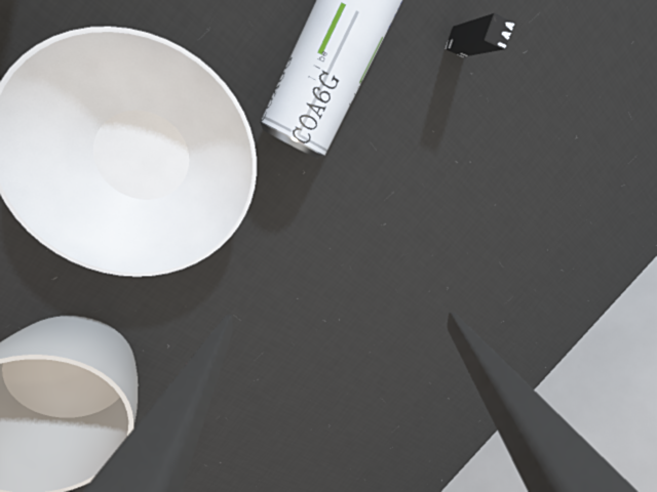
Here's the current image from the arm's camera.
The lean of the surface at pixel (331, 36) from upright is 64 deg.
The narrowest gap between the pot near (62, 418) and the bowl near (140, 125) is 2 inches.
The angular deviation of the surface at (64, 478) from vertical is 2 deg.
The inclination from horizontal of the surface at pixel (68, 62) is 44 deg.
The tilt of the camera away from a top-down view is 25 deg.
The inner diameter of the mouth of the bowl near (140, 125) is 6 inches.
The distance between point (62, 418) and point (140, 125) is 10 inches.
